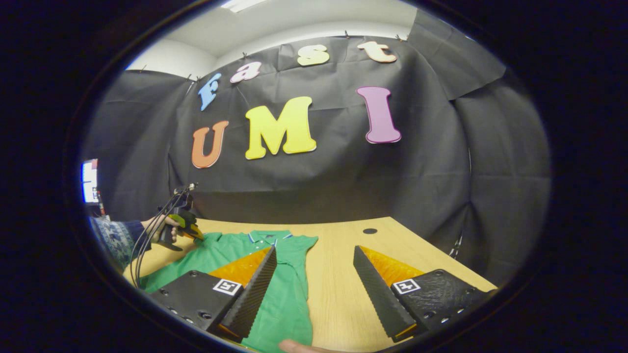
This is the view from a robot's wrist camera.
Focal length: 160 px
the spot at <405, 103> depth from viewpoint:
22.1 inches
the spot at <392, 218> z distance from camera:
24.7 inches
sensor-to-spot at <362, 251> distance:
5.1 inches
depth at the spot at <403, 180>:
24.0 inches
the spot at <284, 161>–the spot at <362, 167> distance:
13.4 inches
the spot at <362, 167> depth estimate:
24.8 inches
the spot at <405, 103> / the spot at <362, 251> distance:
29.7 inches
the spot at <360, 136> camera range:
24.1 inches
